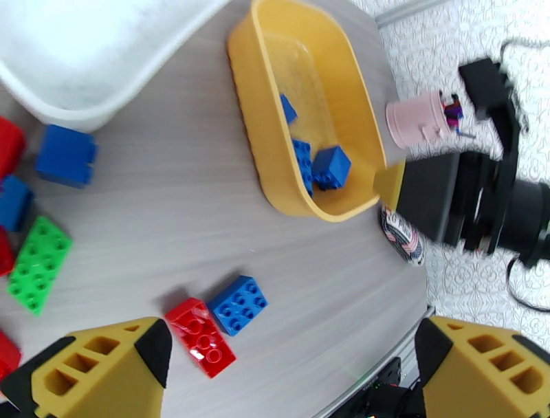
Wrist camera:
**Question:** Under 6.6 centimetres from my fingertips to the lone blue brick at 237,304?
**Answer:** No

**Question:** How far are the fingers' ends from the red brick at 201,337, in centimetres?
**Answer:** 14

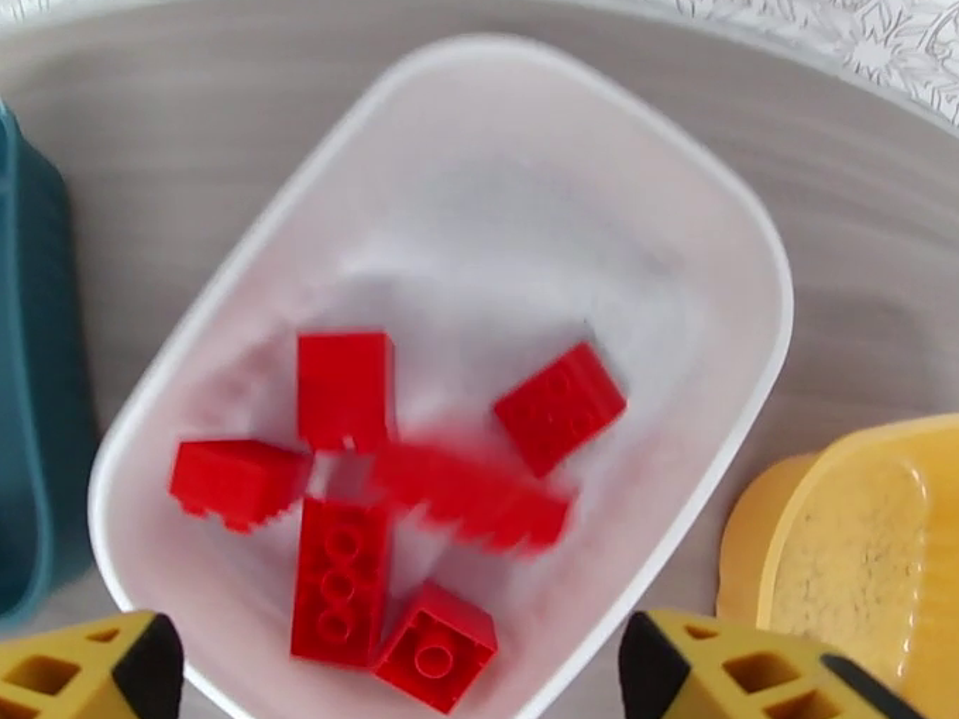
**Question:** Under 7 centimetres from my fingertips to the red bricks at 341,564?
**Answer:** No

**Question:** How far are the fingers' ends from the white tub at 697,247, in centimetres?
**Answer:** 16

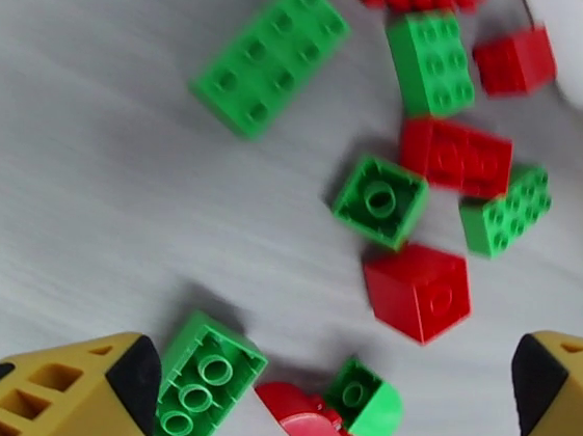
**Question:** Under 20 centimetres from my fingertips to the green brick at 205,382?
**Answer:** Yes

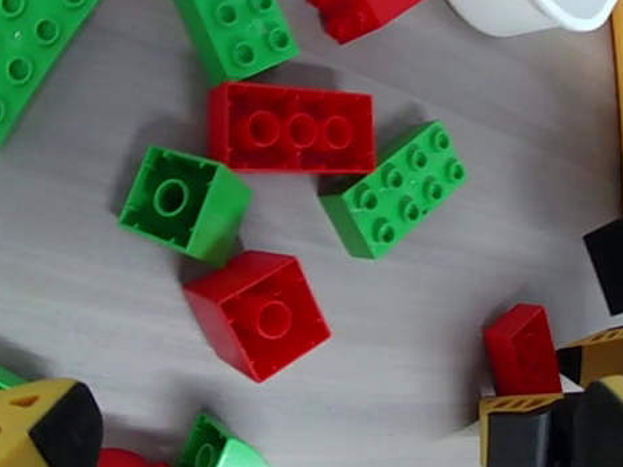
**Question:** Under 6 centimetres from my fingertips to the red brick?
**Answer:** No

